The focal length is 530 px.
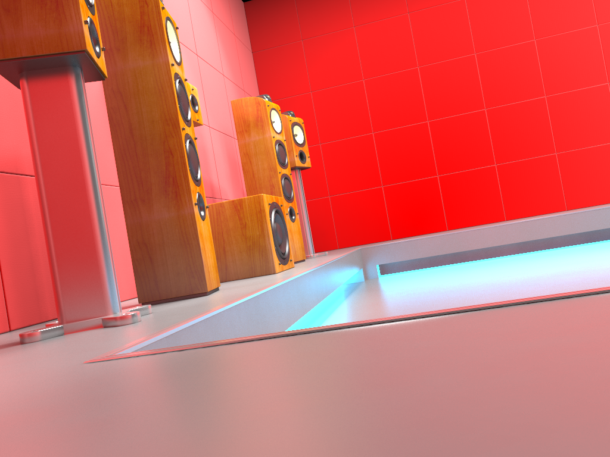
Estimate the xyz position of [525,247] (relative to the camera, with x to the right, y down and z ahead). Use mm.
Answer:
(1676, 147, 4021)

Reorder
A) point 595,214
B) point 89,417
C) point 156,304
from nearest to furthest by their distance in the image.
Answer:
1. point 89,417
2. point 156,304
3. point 595,214

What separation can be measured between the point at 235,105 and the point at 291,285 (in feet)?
5.60

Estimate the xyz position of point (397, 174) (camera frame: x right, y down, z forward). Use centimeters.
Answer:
(84, -50, 481)

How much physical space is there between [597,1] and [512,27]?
0.70 metres

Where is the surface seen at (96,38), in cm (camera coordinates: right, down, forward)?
(-54, -49, 136)

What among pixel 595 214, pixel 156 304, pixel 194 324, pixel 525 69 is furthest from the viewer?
pixel 525 69

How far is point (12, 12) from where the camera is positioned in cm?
121

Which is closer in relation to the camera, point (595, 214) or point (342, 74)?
point (595, 214)

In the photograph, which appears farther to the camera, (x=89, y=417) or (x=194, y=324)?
(x=194, y=324)

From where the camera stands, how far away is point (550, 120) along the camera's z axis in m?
4.54

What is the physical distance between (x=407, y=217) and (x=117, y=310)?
149 inches

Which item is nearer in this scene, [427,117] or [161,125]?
[161,125]

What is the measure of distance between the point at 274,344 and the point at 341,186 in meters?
4.32

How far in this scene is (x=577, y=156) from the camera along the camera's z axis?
14.7 ft

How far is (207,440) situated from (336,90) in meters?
4.80

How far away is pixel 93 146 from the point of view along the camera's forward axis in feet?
4.28

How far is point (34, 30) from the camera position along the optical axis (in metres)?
1.21

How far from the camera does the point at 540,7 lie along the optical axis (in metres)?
4.54

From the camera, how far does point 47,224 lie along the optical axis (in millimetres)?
1263

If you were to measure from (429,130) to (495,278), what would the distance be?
2223 mm

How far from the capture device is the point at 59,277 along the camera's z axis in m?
1.26

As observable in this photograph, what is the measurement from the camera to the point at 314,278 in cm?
224
